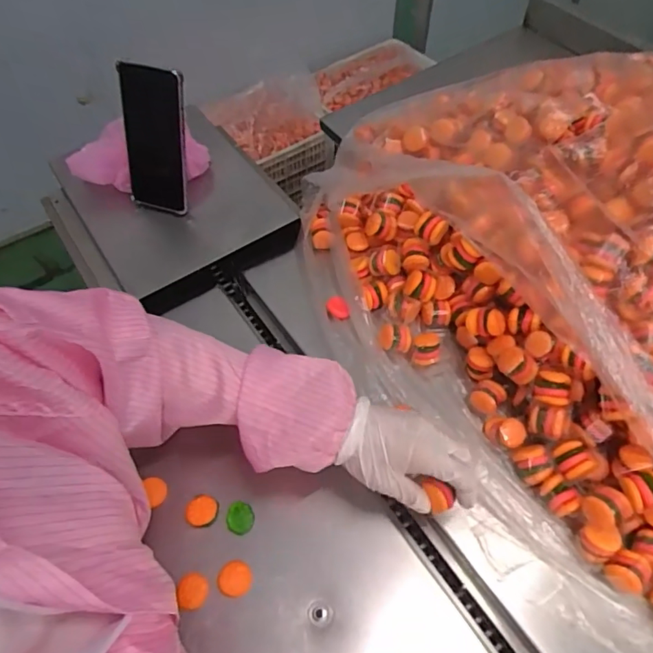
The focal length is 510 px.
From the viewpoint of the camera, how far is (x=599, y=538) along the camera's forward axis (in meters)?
0.43

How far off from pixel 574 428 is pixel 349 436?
9.19 inches

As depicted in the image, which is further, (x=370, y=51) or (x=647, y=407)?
(x=370, y=51)

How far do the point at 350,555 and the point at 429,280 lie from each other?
29.5cm

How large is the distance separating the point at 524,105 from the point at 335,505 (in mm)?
492

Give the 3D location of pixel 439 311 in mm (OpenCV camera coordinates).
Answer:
(127, -17, 570)

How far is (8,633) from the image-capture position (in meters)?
0.22

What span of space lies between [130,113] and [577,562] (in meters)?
0.66

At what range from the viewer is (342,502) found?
48.1cm

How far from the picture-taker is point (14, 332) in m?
0.30

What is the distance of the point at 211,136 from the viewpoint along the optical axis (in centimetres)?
75.7

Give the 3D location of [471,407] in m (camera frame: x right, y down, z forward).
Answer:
(0.153, 0.086, 0.534)

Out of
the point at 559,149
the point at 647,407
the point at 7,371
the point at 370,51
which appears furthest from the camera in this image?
the point at 370,51

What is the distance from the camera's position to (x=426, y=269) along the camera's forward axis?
0.56 metres

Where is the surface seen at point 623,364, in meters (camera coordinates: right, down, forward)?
(0.223, 0.029, 0.380)

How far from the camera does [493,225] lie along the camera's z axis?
506mm

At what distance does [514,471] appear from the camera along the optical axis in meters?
0.49

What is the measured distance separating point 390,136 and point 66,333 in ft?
1.54

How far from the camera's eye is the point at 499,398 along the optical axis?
1.680 feet

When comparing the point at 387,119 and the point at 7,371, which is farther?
the point at 387,119

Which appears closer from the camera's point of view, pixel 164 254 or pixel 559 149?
pixel 559 149

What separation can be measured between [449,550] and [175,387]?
289 millimetres

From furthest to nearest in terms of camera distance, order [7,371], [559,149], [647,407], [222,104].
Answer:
1. [222,104]
2. [559,149]
3. [647,407]
4. [7,371]
